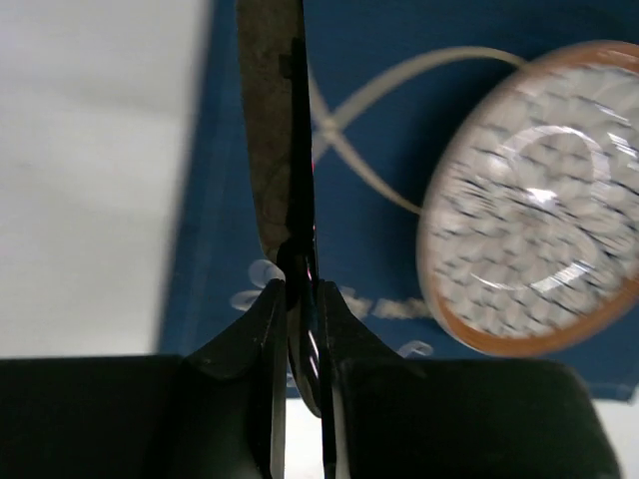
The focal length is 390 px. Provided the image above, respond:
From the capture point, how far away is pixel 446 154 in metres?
0.24

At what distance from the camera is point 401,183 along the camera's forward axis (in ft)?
0.79

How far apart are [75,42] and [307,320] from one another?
165mm

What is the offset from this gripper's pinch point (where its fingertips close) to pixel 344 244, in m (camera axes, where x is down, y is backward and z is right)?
(-0.016, -0.100, 0.020)

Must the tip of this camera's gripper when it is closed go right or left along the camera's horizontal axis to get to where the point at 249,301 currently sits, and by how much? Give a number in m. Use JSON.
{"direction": "left", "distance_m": 0.041}

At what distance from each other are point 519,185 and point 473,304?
0.09 m

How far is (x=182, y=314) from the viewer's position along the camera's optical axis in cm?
24.2

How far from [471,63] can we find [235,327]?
0.677ft

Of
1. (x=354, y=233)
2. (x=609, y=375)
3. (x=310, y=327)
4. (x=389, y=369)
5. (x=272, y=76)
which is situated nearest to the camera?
(x=389, y=369)

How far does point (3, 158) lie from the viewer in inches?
7.40

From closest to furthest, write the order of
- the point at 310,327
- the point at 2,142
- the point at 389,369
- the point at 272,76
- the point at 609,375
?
the point at 389,369
the point at 272,76
the point at 310,327
the point at 2,142
the point at 609,375

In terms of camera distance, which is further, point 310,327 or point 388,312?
point 388,312

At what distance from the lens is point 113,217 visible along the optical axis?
21.1 cm

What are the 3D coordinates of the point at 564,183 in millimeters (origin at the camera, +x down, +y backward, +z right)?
(-43, -266, 167)

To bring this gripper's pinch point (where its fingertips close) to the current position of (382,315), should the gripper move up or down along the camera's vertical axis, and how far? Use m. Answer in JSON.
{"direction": "down", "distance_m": 0.035}

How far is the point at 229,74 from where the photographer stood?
195 mm

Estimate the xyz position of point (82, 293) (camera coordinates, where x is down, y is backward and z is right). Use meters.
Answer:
(0.028, -0.223, -0.138)

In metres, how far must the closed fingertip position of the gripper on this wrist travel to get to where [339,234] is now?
0.10

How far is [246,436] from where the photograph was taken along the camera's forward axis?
2.47 inches

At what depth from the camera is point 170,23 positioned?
0.599 ft

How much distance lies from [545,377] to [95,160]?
0.22 meters

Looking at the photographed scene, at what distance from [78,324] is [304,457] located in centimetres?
20.6

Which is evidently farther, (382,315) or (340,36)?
(382,315)

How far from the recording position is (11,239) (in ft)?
0.67

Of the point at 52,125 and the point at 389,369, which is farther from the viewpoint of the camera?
the point at 52,125

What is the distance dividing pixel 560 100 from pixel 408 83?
96 millimetres

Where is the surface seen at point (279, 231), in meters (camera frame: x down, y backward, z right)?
(-0.005, -0.126, -0.014)
